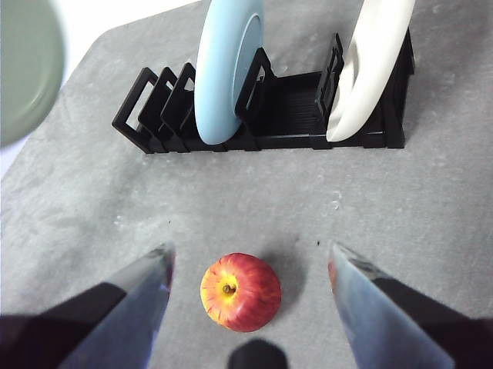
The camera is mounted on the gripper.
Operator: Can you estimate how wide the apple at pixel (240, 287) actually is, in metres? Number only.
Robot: 0.075
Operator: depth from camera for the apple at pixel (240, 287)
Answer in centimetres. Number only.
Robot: 30.5
